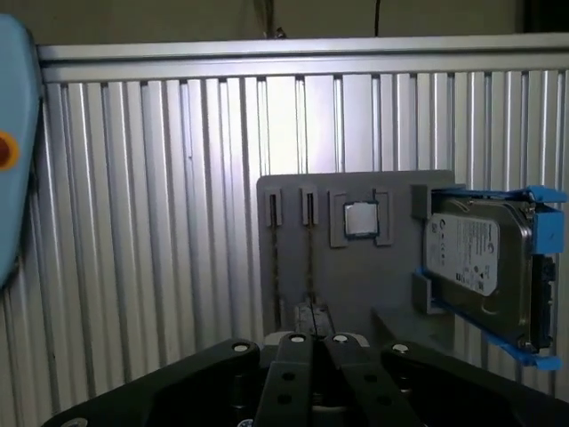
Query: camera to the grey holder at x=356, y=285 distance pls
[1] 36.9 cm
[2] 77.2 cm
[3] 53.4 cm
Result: 1
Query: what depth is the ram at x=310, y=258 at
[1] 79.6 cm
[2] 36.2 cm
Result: 2
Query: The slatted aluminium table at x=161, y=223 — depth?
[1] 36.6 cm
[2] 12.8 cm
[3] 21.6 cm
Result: 1
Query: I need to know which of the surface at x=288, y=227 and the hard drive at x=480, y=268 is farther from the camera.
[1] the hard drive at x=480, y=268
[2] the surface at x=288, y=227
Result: 2
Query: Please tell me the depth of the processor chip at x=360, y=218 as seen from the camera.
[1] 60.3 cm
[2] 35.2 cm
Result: 2
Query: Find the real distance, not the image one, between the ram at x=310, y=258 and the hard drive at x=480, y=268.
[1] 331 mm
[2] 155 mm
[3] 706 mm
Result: 2
